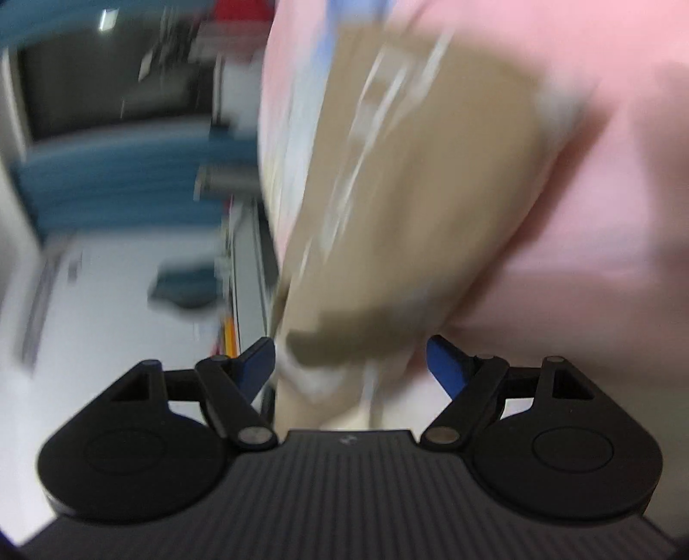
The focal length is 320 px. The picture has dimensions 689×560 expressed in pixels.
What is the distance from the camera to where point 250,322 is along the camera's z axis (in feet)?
4.576

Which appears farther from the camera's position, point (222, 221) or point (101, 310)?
point (222, 221)

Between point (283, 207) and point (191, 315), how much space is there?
57.79 inches

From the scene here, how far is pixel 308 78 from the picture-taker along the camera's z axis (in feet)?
1.195

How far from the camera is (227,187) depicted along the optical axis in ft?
4.912

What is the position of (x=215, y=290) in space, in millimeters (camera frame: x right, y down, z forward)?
(-830, 139, 1859)

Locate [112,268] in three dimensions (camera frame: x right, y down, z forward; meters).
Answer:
(-1.641, 0.001, 1.769)

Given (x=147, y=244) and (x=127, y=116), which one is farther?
(x=147, y=244)

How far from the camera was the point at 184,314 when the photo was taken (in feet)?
5.612

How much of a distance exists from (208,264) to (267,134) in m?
1.554

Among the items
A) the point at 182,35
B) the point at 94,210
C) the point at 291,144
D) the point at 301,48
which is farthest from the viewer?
the point at 94,210

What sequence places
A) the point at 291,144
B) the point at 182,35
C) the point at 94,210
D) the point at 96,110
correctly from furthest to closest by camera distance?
1. the point at 94,210
2. the point at 96,110
3. the point at 182,35
4. the point at 291,144

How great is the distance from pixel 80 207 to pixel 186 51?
1.564 meters

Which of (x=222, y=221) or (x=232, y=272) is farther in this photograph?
(x=222, y=221)

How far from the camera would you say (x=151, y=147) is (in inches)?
61.01

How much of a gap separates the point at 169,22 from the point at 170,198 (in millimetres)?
1170

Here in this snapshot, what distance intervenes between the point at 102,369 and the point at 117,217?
109.7 centimetres

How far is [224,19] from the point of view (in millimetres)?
955

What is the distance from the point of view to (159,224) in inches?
78.79

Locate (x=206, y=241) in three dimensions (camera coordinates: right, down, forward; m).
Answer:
(-1.030, -0.193, 2.125)

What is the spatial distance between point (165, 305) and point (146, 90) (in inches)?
53.74

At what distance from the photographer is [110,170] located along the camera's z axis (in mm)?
1554

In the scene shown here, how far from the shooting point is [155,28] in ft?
3.794
